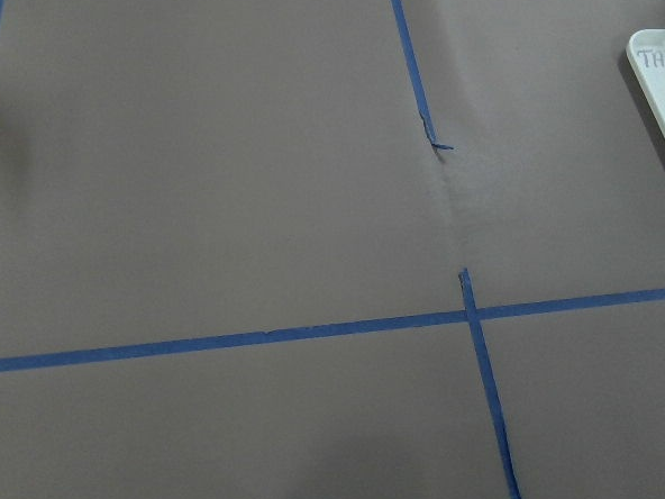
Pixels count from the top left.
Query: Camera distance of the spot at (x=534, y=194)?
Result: 0.478 m
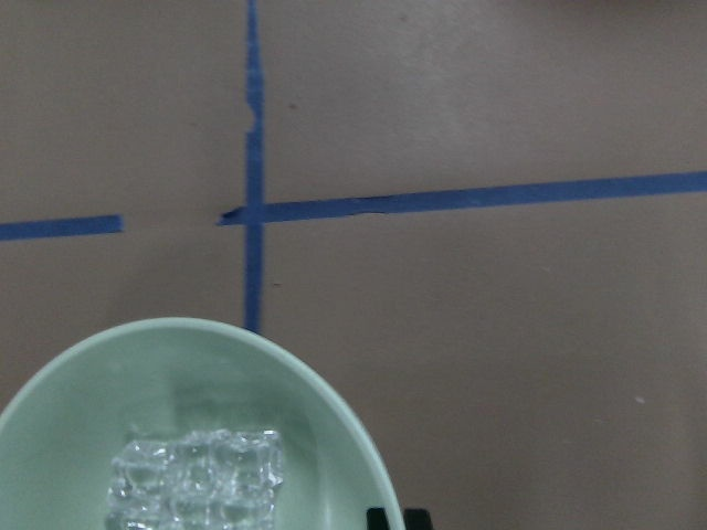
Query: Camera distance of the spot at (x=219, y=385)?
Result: 0.217 m
